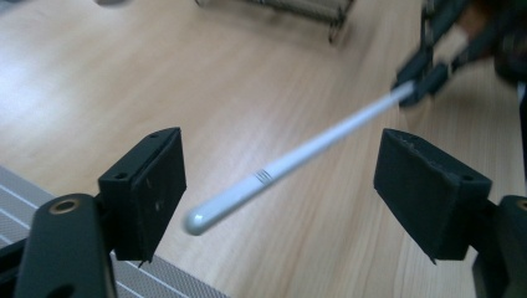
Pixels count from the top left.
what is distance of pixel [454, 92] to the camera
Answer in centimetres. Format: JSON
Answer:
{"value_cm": 29.6}
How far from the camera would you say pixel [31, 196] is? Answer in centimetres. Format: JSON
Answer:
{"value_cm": 20.3}
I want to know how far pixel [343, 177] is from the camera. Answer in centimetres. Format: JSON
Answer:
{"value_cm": 22.8}
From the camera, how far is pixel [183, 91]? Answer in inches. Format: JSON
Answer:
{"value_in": 10.9}
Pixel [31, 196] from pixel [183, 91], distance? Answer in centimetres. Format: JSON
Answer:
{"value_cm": 15.3}
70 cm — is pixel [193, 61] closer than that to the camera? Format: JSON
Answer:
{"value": true}
